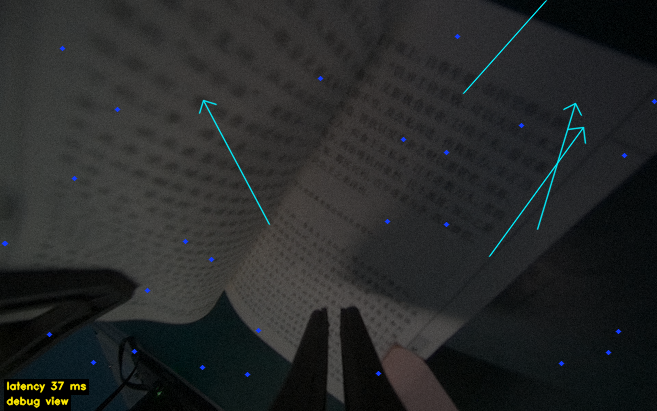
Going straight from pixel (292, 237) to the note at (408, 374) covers 85 mm.
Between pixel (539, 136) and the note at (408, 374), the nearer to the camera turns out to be pixel (539, 136).
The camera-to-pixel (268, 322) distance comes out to 150 mm.
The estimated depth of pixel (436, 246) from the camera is 93 mm.
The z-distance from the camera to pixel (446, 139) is 80 mm.
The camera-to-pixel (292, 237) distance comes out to 123 mm.
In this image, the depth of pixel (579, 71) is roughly 63 mm.
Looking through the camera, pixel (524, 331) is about 89 mm away.
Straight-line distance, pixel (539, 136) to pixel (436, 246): 47 mm.
